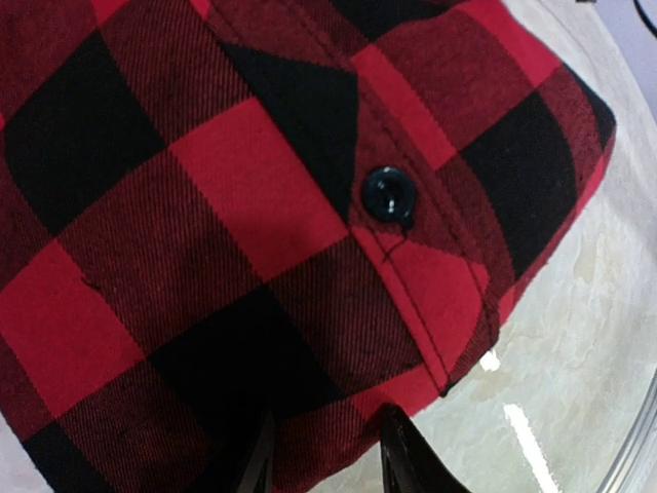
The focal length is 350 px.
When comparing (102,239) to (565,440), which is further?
(565,440)

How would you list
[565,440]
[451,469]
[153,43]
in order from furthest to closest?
[565,440]
[451,469]
[153,43]

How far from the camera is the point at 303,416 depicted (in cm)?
8.4

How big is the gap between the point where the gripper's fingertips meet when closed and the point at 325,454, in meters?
0.010

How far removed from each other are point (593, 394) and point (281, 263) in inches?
9.39

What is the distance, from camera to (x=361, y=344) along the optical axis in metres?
0.081

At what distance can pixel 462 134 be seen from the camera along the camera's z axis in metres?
0.082

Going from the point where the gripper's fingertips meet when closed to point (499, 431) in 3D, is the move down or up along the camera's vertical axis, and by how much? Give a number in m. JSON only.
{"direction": "down", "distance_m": 0.042}

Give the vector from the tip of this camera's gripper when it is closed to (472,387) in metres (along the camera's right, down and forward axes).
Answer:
(0.066, 0.013, 0.046)

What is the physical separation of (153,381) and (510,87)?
0.410ft

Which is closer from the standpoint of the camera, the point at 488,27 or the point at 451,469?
the point at 488,27

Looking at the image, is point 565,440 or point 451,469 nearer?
point 451,469

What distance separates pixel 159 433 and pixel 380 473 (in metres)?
0.091

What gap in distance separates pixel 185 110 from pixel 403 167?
0.167 feet

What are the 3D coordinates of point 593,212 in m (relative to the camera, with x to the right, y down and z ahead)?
(0.183, -0.020, 0.190)

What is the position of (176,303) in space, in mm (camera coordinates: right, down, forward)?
(-34, 14, 74)

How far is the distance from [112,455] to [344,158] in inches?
3.81

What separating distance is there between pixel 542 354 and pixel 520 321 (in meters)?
0.029

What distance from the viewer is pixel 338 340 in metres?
0.080

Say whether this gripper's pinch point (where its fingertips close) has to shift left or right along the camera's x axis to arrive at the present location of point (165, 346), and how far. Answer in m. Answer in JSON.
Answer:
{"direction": "left", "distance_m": 0.038}

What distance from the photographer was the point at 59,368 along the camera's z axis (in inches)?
2.60

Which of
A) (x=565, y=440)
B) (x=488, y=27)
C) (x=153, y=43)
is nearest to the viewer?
(x=153, y=43)

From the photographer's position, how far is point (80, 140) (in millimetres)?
65

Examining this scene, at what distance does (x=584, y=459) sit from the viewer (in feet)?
0.553

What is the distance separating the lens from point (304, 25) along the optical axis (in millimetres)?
73

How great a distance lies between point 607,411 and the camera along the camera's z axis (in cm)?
18.1

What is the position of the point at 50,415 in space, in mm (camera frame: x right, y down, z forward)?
(-73, 46, 64)
